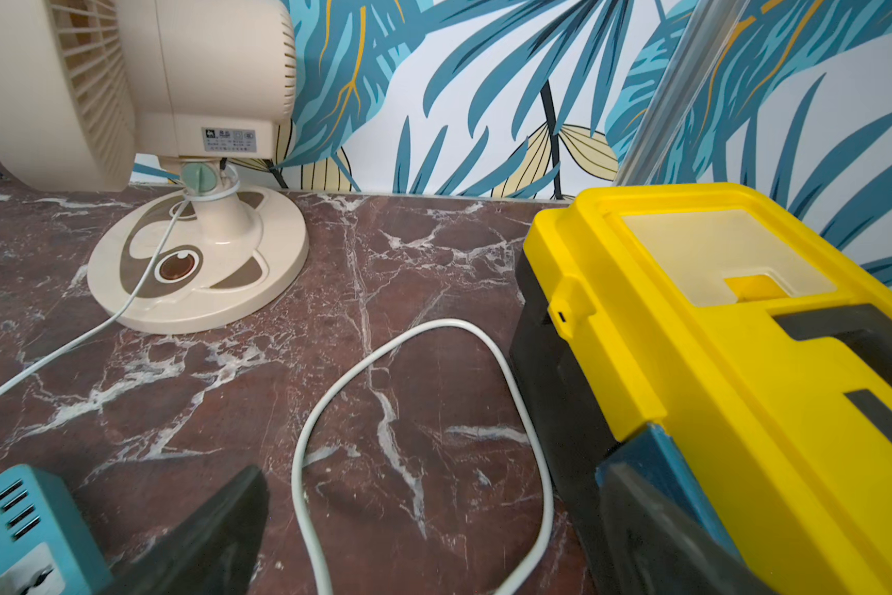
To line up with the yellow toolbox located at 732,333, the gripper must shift right.
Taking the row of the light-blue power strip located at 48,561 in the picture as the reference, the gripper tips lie above it.
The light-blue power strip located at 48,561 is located 26.8 cm from the end effector's fingertips.
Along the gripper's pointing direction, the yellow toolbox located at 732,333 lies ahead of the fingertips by 7.0 cm.
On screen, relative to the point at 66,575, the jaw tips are higher.
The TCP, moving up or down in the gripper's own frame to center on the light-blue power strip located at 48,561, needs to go 13.7 cm down.
